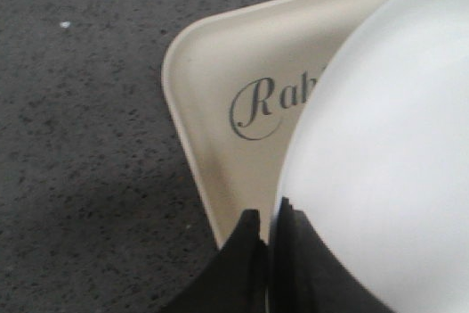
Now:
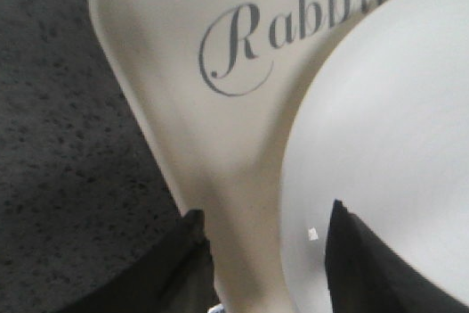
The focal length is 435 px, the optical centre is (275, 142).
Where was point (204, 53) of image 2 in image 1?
[233, 110]
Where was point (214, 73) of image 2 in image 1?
[239, 123]
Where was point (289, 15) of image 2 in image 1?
[295, 86]
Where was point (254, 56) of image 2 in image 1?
[269, 113]
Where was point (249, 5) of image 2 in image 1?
[267, 79]
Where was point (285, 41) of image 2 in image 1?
[291, 104]
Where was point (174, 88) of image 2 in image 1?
[211, 134]
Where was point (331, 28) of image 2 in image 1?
hidden
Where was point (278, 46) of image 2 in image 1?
[286, 107]
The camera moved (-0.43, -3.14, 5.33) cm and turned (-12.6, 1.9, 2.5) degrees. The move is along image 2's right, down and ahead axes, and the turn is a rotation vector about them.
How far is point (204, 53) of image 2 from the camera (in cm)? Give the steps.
Same point in image 1: (233, 110)
Lens distortion: small
With the camera's turn undone = (233, 110) rotated by (12.6, -1.9, -2.5) degrees = (213, 13)
Parallax in y = 13 − 53 = -40 px
Pixels from centre = 13 − 142 = -129 px
Depth = (focal length × move down − pixels from centre × move ahead) ÷ parallax = (435 × (-3.14) − (-129) × 5.33) ÷ (-40) = (-1365.9 − (-687.57)) ÷ (-40) = -678.33 ÷ (-40) = 17.0 cm
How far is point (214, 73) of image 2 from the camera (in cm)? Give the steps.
Same point in image 1: (239, 123)
Lens distortion: small
With the camera's turn undone = (239, 123) rotated by (12.6, -1.9, -2.5) degrees = (220, 26)
Parallax in y = 26 − 73 = -47 px
Pixels from centre = 26 − 142 = -116 px
Depth = (focal length × move down − pixels from centre × move ahead) ÷ parallax = (435 × (-3.14) − (-116) × 5.33) ÷ (-47) = (-1365.9 − (-618.28)) ÷ (-47) = -747.62 ÷ (-47) = 15.9 cm
